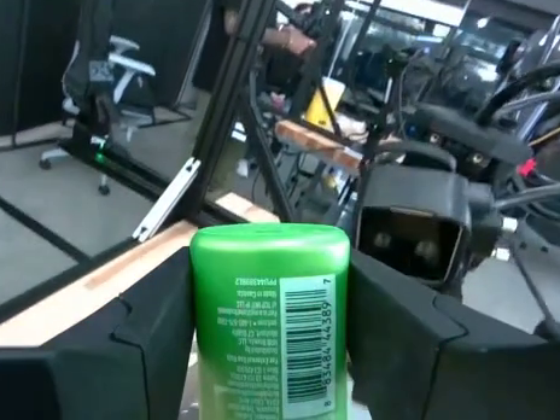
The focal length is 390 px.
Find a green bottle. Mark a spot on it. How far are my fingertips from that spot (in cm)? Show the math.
Where the fingertips would meet: pixel (272, 266), depth ≈ 10.9 cm
Green bottle: pixel (269, 267), depth ≈ 8.3 cm
Forward = object depth - fingertip depth = 8.3 - 10.9 = -2.6 cm
Right of the fingertips ≈ -0.3 cm
Down from the fingertips ≈ -0.4 cm
Distance = √(forward² + right² + down²) = √((-2.6)² + (-0.3)² + (-0.4)²) = 2.6 cm
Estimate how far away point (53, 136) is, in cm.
274.1
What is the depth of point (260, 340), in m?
0.083
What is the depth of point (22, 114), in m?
2.545
